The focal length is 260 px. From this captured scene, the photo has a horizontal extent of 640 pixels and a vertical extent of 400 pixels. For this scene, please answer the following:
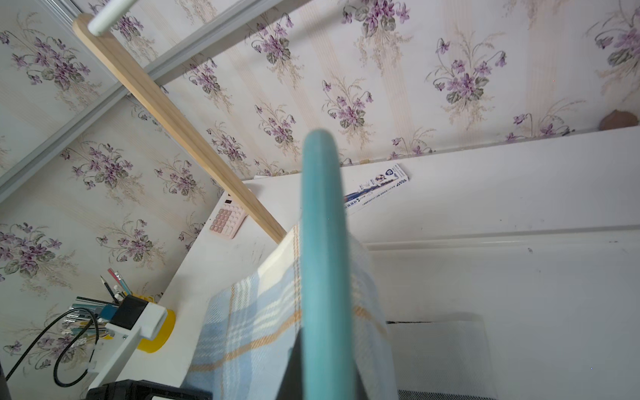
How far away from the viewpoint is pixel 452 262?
1.334 ft

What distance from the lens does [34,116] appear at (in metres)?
0.54

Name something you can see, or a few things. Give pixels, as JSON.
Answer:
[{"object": "hanger", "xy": [324, 264]}, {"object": "scarf", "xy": [257, 344]}]

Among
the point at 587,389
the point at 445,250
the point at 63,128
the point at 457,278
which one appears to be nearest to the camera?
the point at 587,389

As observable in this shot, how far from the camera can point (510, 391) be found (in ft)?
0.97

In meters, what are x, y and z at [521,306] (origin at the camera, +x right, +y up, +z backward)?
(0.261, -0.128, -0.336)

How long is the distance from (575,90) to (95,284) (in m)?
1.05

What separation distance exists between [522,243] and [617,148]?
0.21 meters

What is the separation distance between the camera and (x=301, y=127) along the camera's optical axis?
0.67 meters

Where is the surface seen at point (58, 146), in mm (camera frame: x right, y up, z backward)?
(-565, 107, -540)

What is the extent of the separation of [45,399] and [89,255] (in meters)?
0.28

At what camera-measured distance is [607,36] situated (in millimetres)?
368

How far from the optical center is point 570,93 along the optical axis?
1.413 feet

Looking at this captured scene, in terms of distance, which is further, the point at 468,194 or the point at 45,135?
the point at 45,135

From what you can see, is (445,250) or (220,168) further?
(445,250)

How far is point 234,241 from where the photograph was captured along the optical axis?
0.69 metres

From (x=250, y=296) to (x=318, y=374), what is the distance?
19.1cm

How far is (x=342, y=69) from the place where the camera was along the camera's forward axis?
52.3 cm
